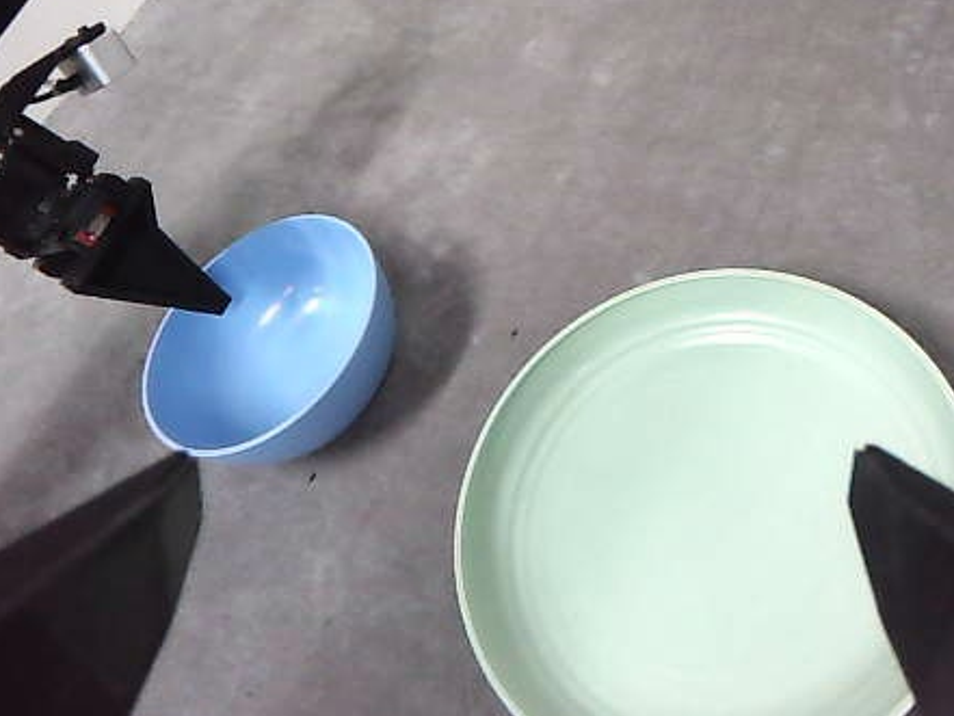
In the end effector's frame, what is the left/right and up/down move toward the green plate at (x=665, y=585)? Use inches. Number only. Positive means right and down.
2.0, 7.0
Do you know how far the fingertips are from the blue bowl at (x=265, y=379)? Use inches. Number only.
16.5
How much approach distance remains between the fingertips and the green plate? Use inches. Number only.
7.5
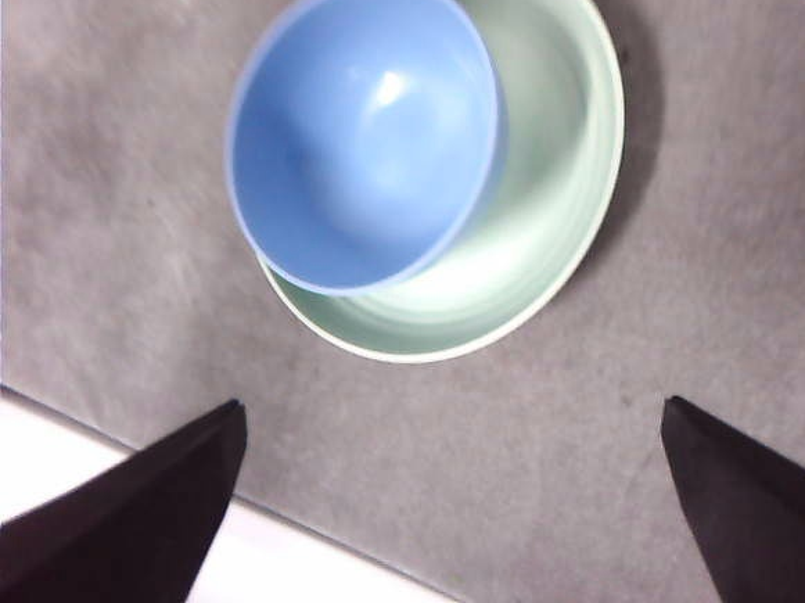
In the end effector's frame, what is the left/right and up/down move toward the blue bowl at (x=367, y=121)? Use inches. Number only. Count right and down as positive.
-1.8, -1.0
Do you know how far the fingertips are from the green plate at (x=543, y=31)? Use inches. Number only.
8.6
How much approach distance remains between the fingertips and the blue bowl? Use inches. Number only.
8.9
